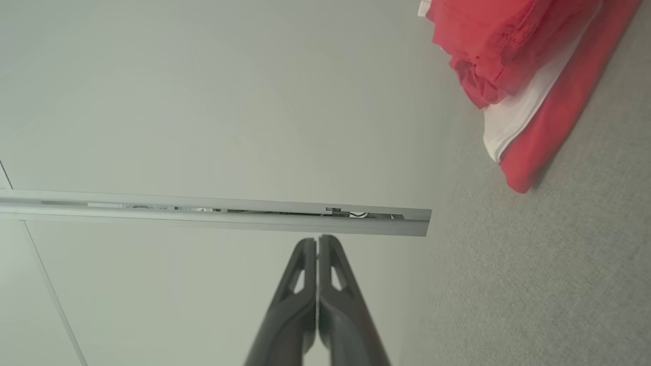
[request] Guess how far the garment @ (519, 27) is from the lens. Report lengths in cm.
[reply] 17.6 cm.
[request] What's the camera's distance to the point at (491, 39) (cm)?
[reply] 18.5 cm.
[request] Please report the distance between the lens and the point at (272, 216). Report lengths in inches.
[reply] 30.1 in.
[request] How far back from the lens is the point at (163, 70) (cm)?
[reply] 62.4 cm.
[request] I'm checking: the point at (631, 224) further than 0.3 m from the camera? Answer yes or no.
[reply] No.
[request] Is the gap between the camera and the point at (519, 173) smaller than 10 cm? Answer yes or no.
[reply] No.
